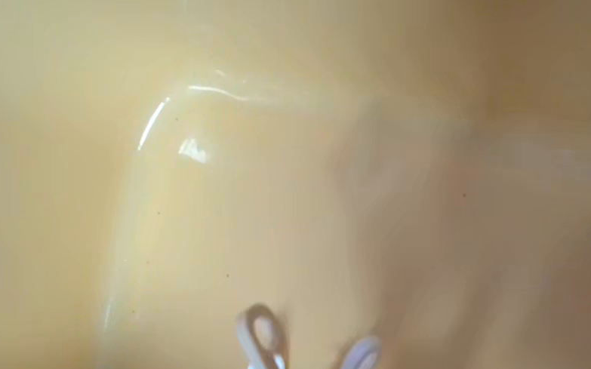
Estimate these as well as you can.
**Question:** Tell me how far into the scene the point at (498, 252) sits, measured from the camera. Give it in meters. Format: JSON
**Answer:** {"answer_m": 0.123}

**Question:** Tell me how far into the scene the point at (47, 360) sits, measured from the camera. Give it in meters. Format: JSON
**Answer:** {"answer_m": 0.199}

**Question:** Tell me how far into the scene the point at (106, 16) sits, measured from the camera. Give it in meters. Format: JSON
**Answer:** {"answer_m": 0.169}

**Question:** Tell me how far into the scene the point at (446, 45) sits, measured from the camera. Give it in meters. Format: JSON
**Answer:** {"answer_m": 0.105}

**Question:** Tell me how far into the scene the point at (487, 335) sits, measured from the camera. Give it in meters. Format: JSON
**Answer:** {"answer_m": 0.122}

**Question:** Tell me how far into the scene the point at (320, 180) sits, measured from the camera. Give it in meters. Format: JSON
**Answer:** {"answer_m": 0.161}

